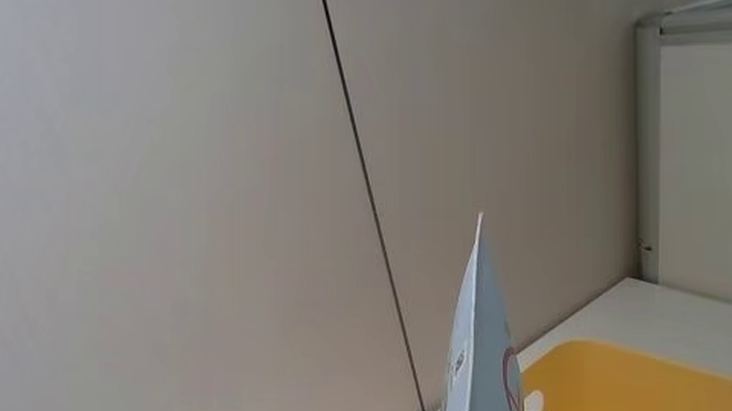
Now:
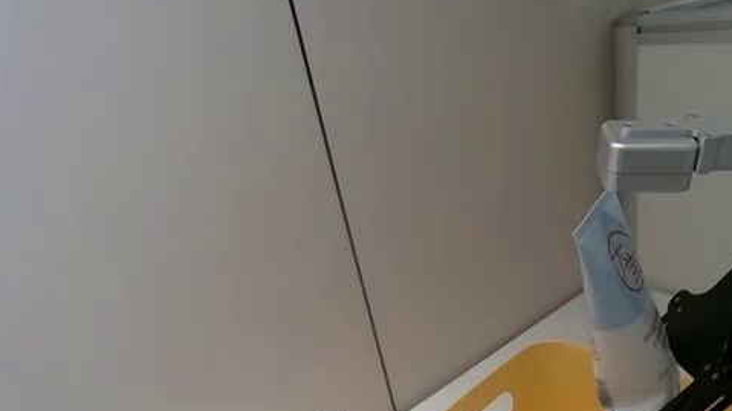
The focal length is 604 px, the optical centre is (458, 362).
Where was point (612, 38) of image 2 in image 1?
[634, 40]
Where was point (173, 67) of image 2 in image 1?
[217, 76]
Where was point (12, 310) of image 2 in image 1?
[67, 313]
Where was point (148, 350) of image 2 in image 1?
[192, 351]
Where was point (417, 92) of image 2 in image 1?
[447, 96]
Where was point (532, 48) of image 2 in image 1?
[557, 50]
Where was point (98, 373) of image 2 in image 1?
[145, 373]
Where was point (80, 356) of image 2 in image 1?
[128, 357]
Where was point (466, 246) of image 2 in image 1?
[493, 247]
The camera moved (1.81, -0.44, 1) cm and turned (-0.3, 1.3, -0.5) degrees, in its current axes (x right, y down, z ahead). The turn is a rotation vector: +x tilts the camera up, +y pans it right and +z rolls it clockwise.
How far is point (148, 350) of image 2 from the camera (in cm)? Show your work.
Match in image 1: (192, 351)
Lens distortion: small
With the camera's turn undone = (192, 351) rotated by (0.3, -1.3, 0.5) degrees = (176, 345)
Parallax in x = 176 − 148 = 28 px
Pixels from centre = 176 − 458 = -282 px
Depth = (focal length × move right − pixels from centre × move ahead) ÷ parallax = (604 × 1.81 − (-282) × 1) ÷ 28 = (1093.24 − (-282)) ÷ 28 = 1375.24 ÷ 28 = 49.1 cm
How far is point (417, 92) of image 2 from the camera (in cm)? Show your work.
Match in image 1: (447, 96)
Lens distortion: small
With the camera's turn undone = (447, 96) rotated by (0.3, -1.3, 0.5) degrees = (436, 92)
Parallax in x = 436 − 417 = 19 px
Pixels from centre = 436 − 458 = -22 px
Depth = (focal length × move right − pixels from centre × move ahead) ÷ parallax = (604 × 1.81 − (-22) × 1) ÷ 19 = (1093.24 − (-22)) ÷ 19 = 1115.24 ÷ 19 = 58.7 cm
